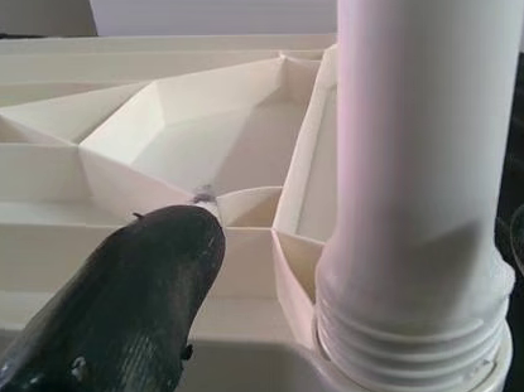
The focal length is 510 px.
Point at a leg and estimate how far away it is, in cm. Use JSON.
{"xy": [429, 100], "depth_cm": 8.4}
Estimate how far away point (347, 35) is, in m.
0.09
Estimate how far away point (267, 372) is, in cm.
13.5
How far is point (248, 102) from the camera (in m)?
0.38
